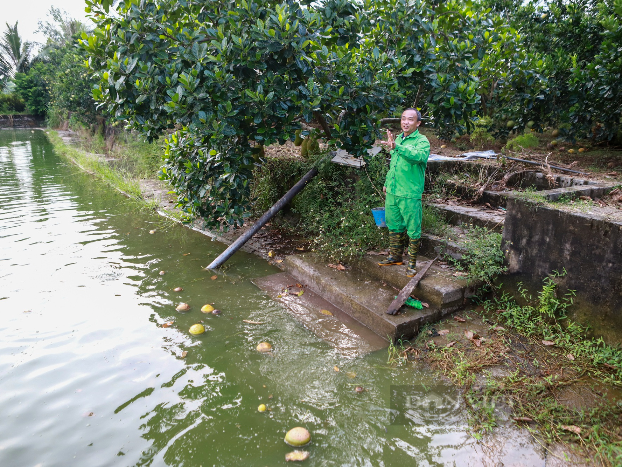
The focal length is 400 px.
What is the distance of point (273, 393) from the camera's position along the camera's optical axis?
9.68 feet

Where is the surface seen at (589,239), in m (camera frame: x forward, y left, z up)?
(3.13, -2.16, -0.05)

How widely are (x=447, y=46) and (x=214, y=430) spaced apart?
4803 mm

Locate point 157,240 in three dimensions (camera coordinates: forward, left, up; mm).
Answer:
(6235, 2405, -110)

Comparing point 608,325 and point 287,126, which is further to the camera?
point 287,126

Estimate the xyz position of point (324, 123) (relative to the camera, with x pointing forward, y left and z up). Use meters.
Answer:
(4.98, -0.16, 1.37)

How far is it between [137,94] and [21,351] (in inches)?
109

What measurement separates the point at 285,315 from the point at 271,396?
3.95 feet

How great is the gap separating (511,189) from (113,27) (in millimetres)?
5114

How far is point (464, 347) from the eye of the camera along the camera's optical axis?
3.31 metres

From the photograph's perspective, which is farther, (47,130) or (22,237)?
(47,130)

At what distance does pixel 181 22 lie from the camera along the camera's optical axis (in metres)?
4.61

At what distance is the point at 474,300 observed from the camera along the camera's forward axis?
3902 mm

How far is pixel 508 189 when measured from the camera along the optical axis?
5205mm

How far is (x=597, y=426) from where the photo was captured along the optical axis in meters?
2.47

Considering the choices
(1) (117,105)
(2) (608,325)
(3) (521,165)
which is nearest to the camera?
(2) (608,325)

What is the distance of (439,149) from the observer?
805 cm

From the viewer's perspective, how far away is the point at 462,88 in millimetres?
4625

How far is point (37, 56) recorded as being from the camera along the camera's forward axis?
1220 inches

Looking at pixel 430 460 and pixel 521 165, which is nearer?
pixel 430 460

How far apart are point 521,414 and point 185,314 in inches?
120

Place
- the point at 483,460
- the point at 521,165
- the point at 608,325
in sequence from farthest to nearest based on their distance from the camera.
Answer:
the point at 521,165, the point at 608,325, the point at 483,460

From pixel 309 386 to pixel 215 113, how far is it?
288 centimetres
